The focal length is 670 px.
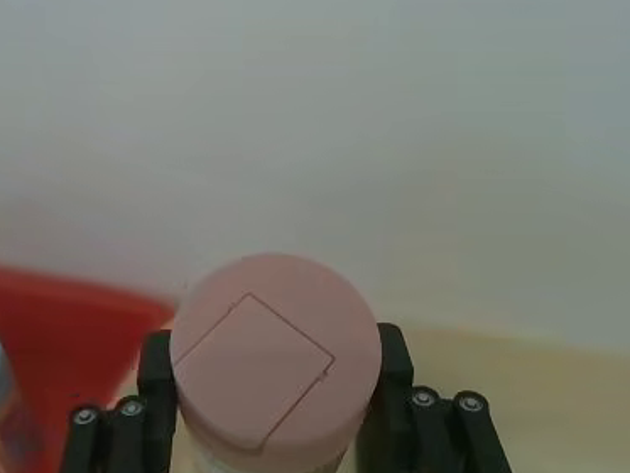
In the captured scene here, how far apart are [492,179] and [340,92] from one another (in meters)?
0.08

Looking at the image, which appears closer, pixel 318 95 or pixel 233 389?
pixel 233 389

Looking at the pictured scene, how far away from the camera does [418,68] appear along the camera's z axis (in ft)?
0.95

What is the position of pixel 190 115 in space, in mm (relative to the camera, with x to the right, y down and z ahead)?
(-63, -60, 327)

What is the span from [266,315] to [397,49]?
169mm

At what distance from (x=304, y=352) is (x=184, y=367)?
0.03 metres

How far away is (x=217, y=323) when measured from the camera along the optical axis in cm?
15.6

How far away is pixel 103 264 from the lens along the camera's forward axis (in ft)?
1.32

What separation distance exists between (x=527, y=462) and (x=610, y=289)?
0.11 metres

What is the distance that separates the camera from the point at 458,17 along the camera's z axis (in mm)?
274

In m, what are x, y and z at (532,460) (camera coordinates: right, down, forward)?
(0.119, 0.123, 0.385)

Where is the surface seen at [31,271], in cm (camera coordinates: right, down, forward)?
(-18.6, 2.3, 42.2)

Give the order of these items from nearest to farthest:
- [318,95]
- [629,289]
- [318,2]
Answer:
1. [318,2]
2. [318,95]
3. [629,289]

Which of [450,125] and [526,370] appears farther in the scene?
[526,370]

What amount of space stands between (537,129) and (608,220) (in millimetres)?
57

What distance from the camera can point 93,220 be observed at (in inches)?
15.11

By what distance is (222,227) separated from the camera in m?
0.37

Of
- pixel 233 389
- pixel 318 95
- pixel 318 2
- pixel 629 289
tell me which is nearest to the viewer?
pixel 233 389

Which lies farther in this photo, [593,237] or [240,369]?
[593,237]

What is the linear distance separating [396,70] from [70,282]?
0.24 meters

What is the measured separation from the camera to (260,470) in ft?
0.49

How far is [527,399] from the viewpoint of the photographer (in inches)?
14.65

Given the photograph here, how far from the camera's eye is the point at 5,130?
0.36 meters
